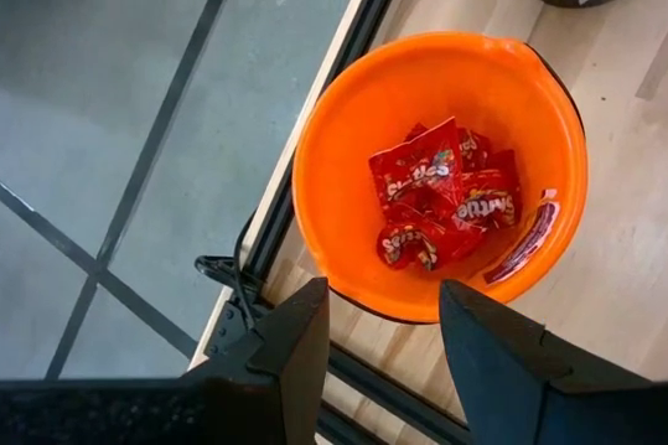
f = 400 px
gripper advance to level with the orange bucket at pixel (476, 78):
17.1 centimeters.
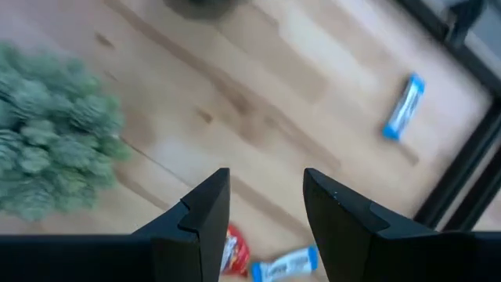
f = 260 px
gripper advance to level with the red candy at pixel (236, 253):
14.7 centimeters.
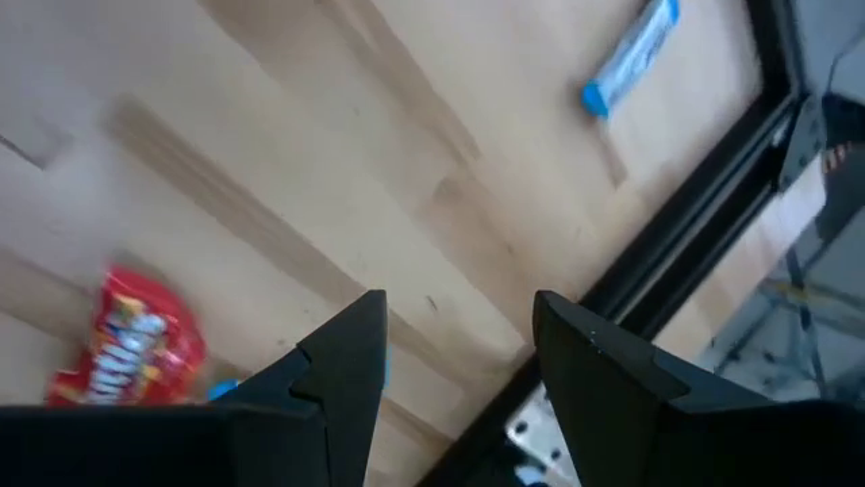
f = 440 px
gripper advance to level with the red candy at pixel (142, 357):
5.4 centimeters.
